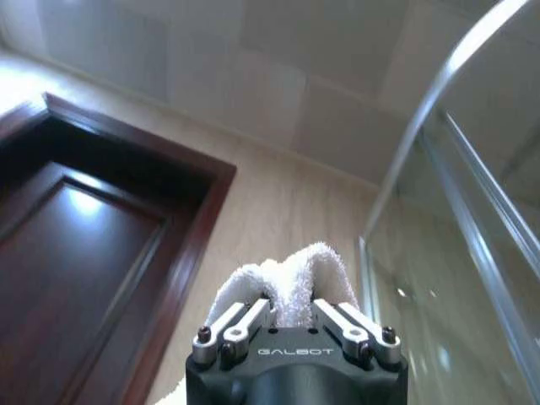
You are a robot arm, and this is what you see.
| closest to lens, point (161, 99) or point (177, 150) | point (177, 150) |
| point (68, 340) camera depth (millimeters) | 700 |
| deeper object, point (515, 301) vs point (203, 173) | point (203, 173) |
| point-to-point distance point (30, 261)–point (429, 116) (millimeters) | 1186 |
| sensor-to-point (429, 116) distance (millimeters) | 741 |
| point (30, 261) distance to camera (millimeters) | 808 |
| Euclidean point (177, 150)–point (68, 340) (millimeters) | 592 |
